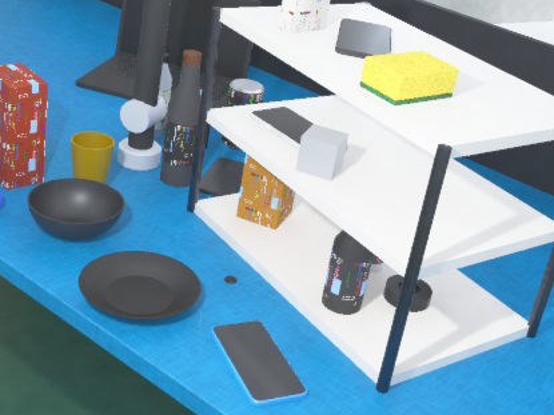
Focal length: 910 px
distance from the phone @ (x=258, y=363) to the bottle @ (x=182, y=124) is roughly 0.50 m
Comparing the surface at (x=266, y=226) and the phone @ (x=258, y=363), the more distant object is the surface at (x=266, y=226).
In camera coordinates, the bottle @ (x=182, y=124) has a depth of 1.50 m.
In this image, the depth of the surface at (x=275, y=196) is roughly 1.41 m.
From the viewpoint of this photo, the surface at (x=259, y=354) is 1.17 m away.
